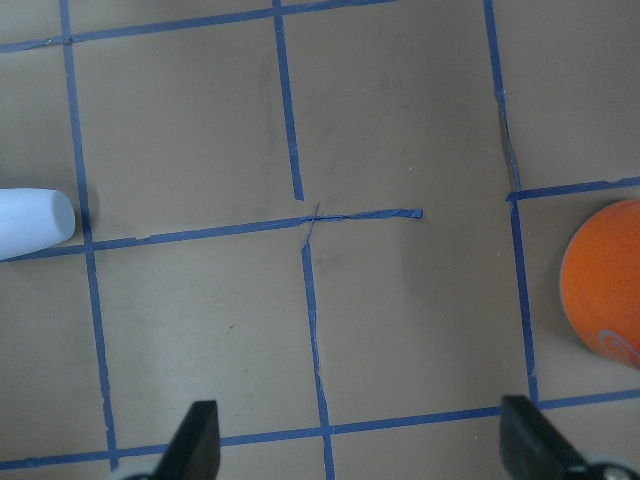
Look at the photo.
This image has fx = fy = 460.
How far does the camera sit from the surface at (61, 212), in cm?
49.4 cm
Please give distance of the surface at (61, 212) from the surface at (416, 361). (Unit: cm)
42.3 cm
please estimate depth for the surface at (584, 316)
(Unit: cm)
47.8 cm
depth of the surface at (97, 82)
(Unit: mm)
529 mm
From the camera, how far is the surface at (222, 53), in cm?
52.7 cm
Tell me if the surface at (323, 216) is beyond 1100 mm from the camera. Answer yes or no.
no
